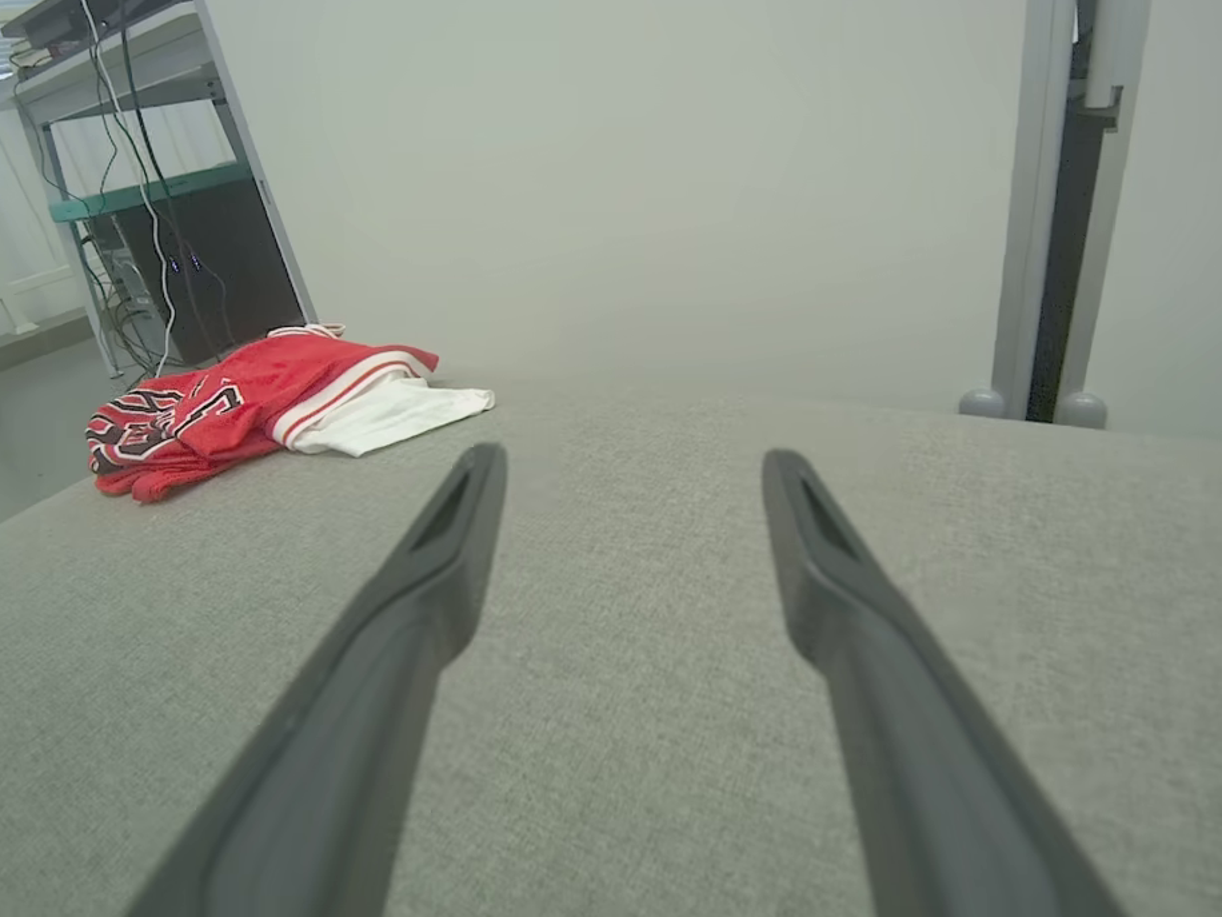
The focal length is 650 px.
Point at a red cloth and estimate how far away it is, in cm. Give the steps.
Pixel: (196, 421)
Edge pixels: (89, 467), (369, 347)
Apparent span = √((369 - 89)² + (467 - 347)²) = 305 px
Physical span ≈ 19.3 cm
Depth = focal length · physical span / apparent span = 650 · 19.3 / 305 = 41.1 cm
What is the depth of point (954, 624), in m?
0.218
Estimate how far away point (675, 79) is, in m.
0.632
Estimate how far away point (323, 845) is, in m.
0.053
